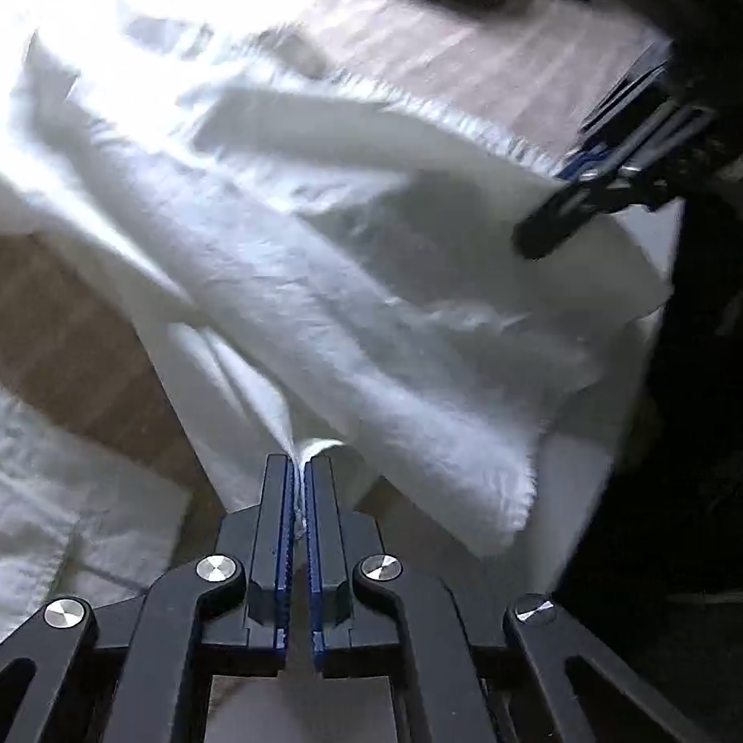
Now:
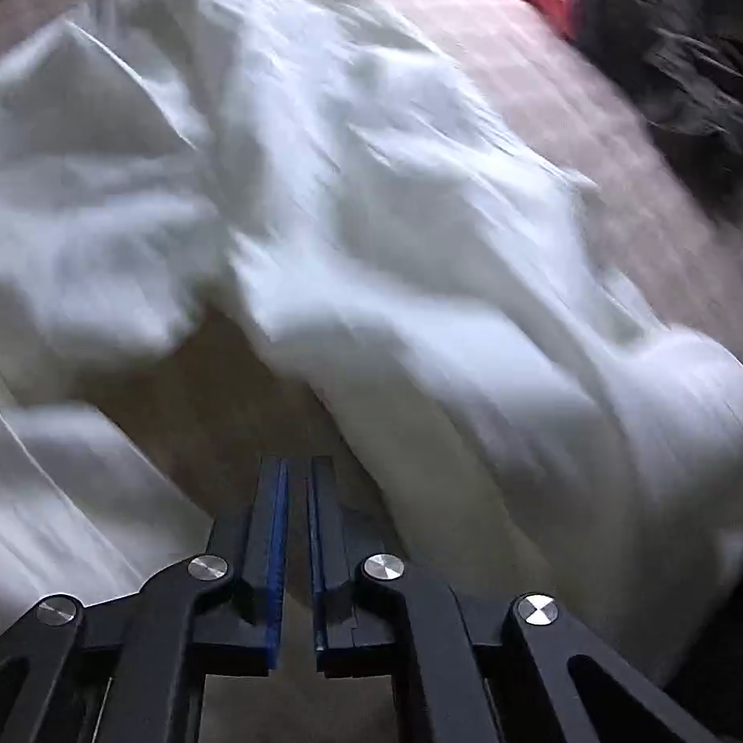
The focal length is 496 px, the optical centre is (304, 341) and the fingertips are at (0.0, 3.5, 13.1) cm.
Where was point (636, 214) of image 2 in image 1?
[371, 38]
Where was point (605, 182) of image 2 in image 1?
[328, 30]
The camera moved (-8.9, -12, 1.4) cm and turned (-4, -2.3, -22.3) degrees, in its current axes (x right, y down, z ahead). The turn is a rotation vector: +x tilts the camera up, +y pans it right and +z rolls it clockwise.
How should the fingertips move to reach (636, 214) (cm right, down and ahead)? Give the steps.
Same point in image 1: (371, 38)
Lens distortion: too large to triangulate
Estimated depth ≈ 24.6 cm
Right of the camera ≈ 20.3 cm
Down from the camera ≈ -7.8 cm
From the fingertips = (right, down, depth) − fingertips = (20.3, -7.8, 24.6) − (0.0, 3.5, 13.1) = (20.3, -11.3, 11.5) cm
If I closed now, would that point be between the fingertips? no
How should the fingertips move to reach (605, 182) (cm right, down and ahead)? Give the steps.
Same point in image 1: (328, 30)
Lens distortion: too large to triangulate
Estimated depth ≈ 24.8 cm
Right of the camera ≈ 18.2 cm
Down from the camera ≈ -9.6 cm
From the fingertips = (right, down, depth) − fingertips = (18.2, -9.6, 24.8) − (0.0, 3.5, 13.1) = (18.2, -13.1, 11.7) cm
If I closed now, would that point be between the fingertips? no
